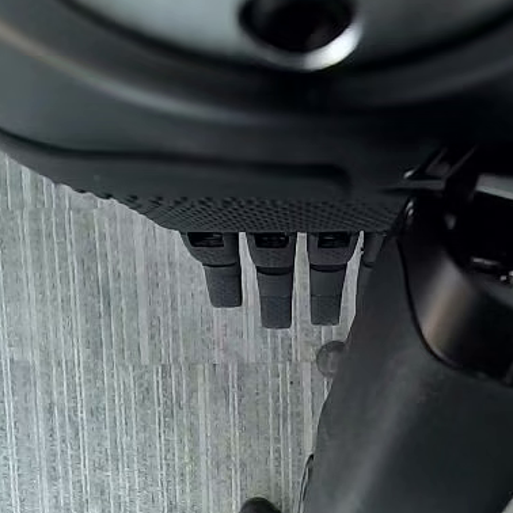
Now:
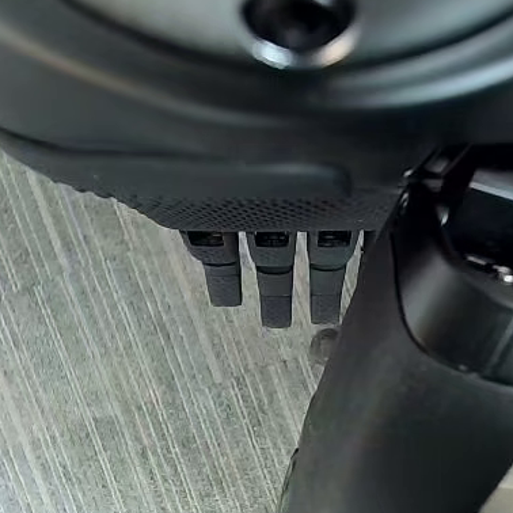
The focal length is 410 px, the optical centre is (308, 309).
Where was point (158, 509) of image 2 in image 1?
[48, 466]
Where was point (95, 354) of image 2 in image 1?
[31, 298]
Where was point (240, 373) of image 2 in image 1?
[168, 362]
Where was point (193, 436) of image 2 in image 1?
[103, 407]
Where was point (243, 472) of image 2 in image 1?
[141, 457]
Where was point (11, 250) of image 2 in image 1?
out of view
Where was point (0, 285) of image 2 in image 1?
out of view
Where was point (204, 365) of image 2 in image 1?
[135, 343]
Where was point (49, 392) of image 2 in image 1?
out of view
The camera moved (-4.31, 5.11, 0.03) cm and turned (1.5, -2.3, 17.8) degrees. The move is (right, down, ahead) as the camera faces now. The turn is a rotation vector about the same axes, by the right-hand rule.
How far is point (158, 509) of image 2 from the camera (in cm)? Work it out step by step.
Same point in image 1: (48, 466)
Lens distortion: small
Corrected for the turn = (48, 466) rotated by (-1.5, 2.3, -17.8) degrees = (128, 544)
Disparity in y = 544 - 509 = 35 px
Pixels from centre = 544 - 309 = 235 px
Depth = (focal length * move down - pixels from centre * move ahead) / disparity = (410 * 5.11 - 235 * 0.03) / 35 = (2095.1 - 7.05) / 35 = 2088.05 / 35 = 59.7 cm
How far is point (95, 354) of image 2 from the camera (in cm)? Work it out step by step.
Same point in image 1: (31, 298)
Lens distortion: small
Corrected for the turn = (31, 298) rotated by (-1.5, 2.3, -17.8) degrees = (65, 389)
Disparity in y = 389 - 354 = 35 px
Pixels from centre = 389 - 309 = 80 px
Depth = (focal length * move down - pixels from centre * move ahead) / disparity = (410 * 5.11 - 80 * 0.03) / 35 = (2095.1 - 2.4) / 35 = 2092.7 / 35 = 59.8 cm
